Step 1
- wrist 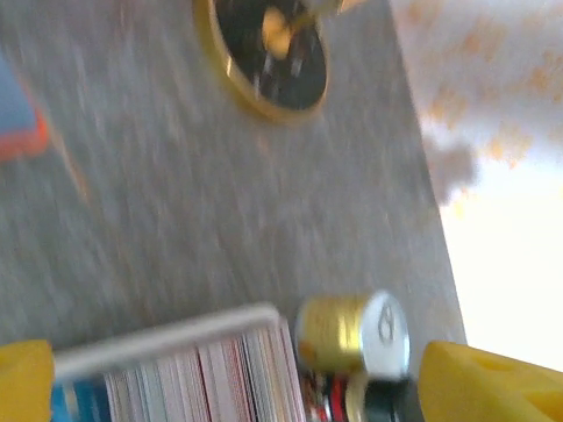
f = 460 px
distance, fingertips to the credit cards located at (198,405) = 0.158 meters
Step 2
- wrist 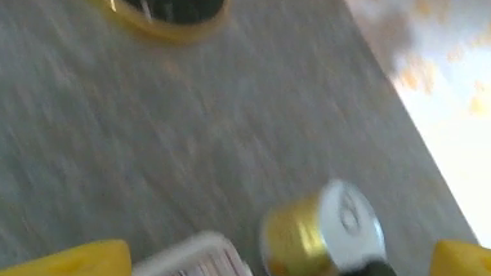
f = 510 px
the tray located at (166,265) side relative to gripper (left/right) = left
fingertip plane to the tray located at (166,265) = 0.128 meters
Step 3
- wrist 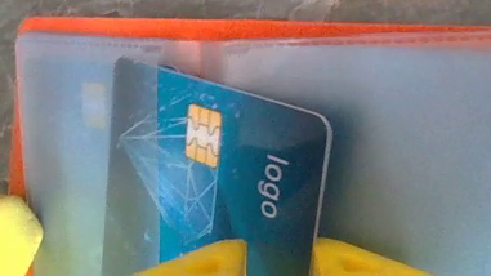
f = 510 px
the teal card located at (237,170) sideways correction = left: 0.008 meters
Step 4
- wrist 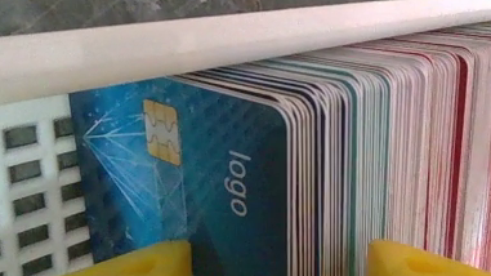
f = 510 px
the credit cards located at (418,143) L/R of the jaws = right
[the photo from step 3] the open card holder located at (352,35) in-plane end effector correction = right: 0.012 meters, up: 0.039 meters
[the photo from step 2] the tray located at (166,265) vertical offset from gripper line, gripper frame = down: 0.137 meters
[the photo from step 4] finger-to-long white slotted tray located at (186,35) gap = 0.047 meters
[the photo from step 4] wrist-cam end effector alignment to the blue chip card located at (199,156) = left: 0.014 meters, up: 0.024 meters
